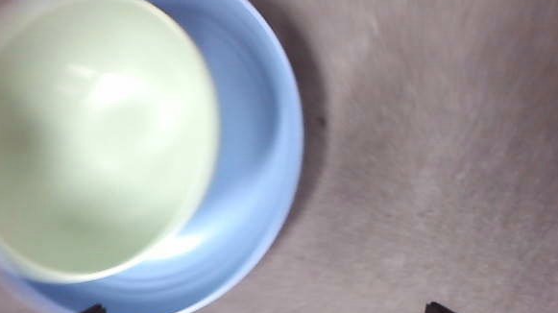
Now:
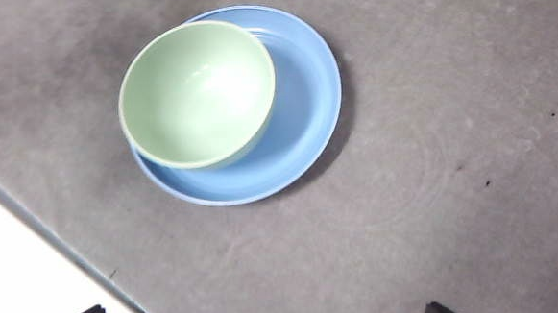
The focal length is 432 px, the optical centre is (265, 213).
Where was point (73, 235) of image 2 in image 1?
out of view
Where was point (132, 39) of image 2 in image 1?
out of view
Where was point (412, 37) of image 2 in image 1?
out of view
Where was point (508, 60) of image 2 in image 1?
out of view
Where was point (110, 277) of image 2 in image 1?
out of view
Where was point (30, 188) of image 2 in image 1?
out of view
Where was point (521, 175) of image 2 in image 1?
[360, 94]
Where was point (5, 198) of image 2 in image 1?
out of view
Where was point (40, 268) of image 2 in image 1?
out of view
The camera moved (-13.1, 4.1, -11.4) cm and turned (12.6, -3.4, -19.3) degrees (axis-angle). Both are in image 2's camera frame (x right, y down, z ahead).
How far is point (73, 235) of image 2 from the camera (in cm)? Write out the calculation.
Same point in image 1: out of view, so can't triangulate
Estimated depth ≈ 41.1 cm
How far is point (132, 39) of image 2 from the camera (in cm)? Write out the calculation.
Same point in image 1: out of view, so can't triangulate
Estimated depth ≈ 46.4 cm
